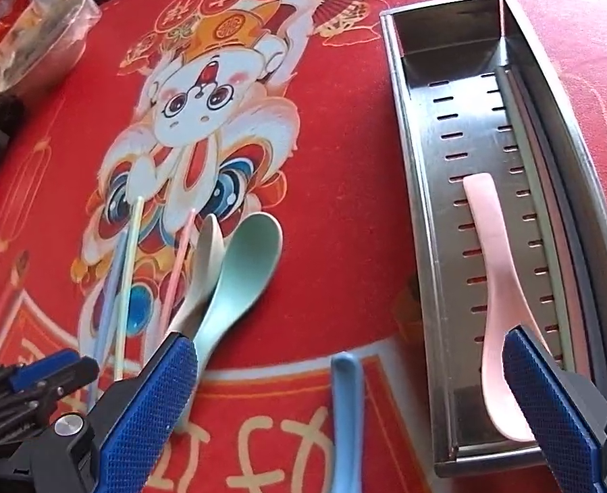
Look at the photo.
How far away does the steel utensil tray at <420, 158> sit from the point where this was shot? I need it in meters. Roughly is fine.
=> 0.21 meters.
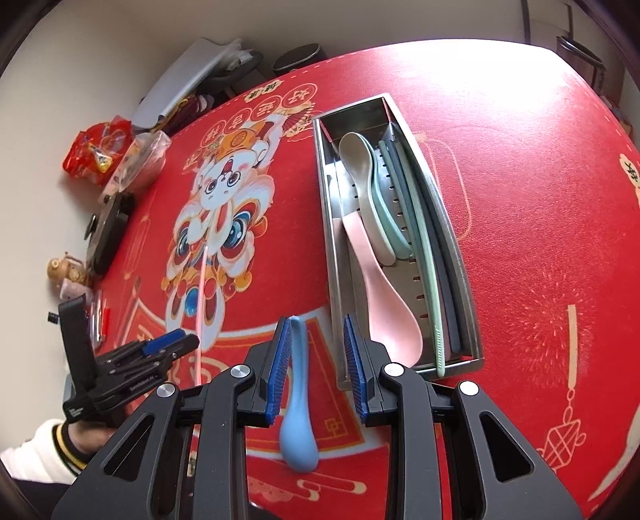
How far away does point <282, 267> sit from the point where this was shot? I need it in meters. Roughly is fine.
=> 0.25 meters.
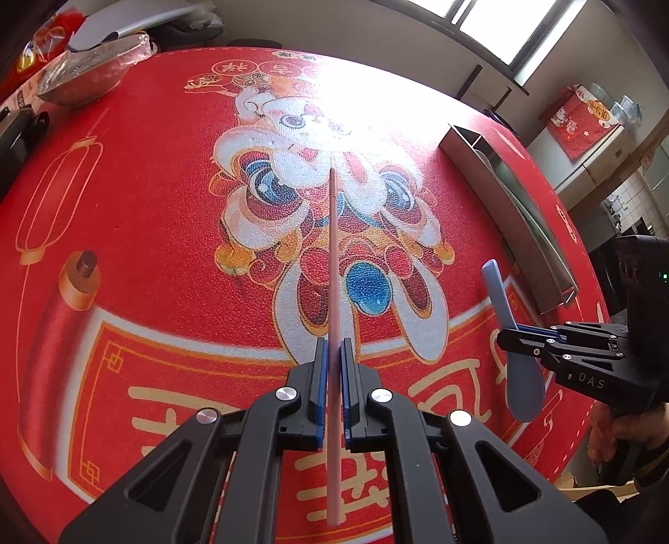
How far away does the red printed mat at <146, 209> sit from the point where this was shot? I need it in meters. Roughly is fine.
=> 0.15 meters.
